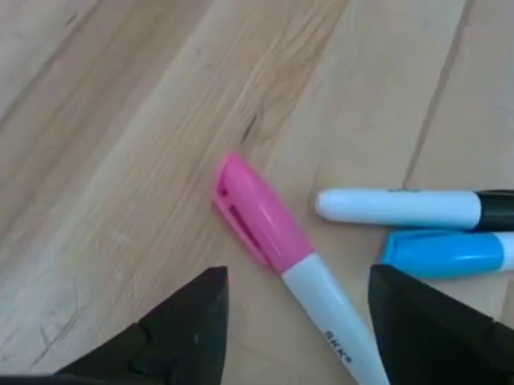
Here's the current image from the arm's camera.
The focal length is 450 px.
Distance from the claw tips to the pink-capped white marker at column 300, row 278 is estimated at 1.4 centimetres.
